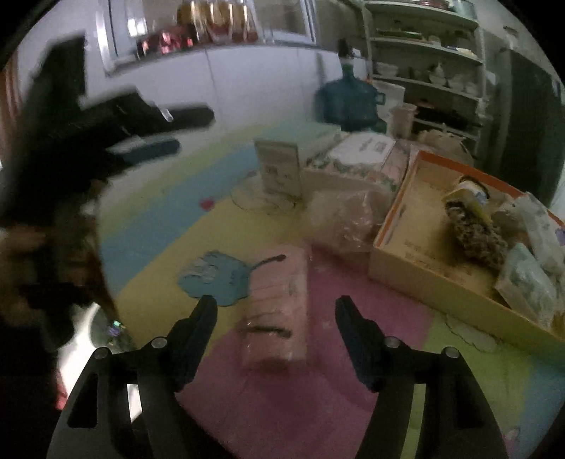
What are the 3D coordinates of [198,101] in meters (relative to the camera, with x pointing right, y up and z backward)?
(-0.194, 0.339, -0.424)

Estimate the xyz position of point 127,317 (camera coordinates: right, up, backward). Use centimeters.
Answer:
(-14.3, -7.2, -16.1)

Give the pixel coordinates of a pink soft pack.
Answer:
[277,307]

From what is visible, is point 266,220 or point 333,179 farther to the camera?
point 266,220

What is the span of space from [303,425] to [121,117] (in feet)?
0.629

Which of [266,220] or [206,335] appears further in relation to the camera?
[266,220]

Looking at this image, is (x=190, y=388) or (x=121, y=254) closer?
(x=190, y=388)

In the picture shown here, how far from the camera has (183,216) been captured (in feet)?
0.865

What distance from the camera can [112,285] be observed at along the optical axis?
19.4 centimetres

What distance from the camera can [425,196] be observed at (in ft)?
0.703

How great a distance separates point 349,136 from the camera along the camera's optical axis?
235mm

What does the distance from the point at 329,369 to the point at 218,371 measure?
0.072 m

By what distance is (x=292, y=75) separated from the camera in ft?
2.132

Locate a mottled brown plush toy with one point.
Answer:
(475, 230)

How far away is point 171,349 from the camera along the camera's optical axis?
68 mm

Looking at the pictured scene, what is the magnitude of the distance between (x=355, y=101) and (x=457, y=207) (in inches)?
34.21

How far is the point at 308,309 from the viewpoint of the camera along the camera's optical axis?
14.7cm

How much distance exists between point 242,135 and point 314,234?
43.7 centimetres

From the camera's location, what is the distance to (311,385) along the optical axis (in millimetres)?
109
